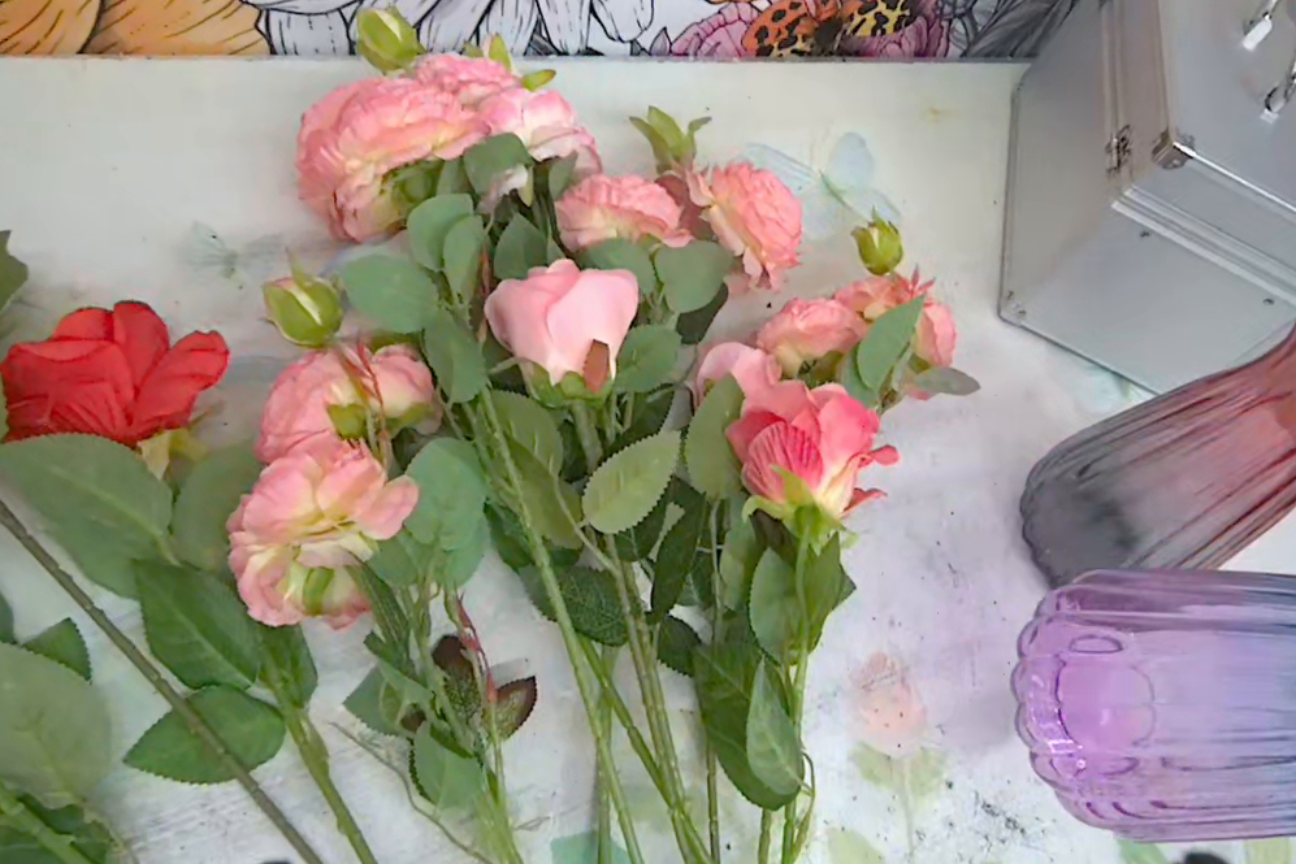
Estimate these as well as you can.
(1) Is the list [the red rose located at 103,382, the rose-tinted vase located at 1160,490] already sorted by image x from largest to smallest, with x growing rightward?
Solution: No.
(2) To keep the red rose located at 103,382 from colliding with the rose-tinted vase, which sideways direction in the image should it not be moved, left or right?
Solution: Right.
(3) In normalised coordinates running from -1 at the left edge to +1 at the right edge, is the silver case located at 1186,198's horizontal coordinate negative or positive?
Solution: Positive.
